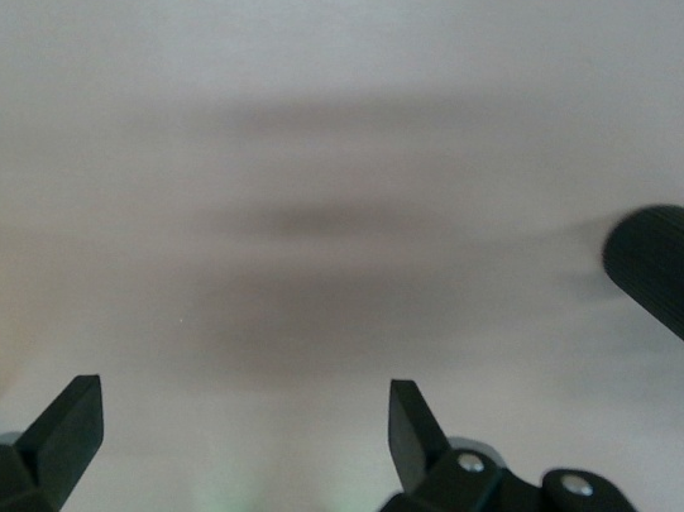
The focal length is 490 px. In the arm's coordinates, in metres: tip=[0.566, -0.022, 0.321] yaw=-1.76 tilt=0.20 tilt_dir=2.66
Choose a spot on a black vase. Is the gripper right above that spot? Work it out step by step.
Black vase: pixel (649, 264)
Spot straight below the gripper: (286, 170)
Offset right in the picture ≈ 0.317 m
Offset up in the picture ≈ -0.071 m
Picture right, in the arm's axes = (cos(yaw), sin(yaw)) = (cos(-1.76), sin(-1.76)) = (-0.188, -0.982)
Picture up, in the arm's axes = (-sin(yaw), cos(yaw)) = (0.982, -0.188)
Move = offset right × picture right + offset up × picture up = 0.317 × (-0.188, -0.982) + (-0.071) × (0.982, -0.188) = (-0.129, -0.298) m
New position = tip + move = (0.566, -0.022) + (-0.129, -0.298) = (0.437, -0.320) m
Distance to move = √((-0.129)² + (-0.298)²) = 0.325 m
Lined up (within 0.02 m)? 0.325 ≥ 0.02, so no
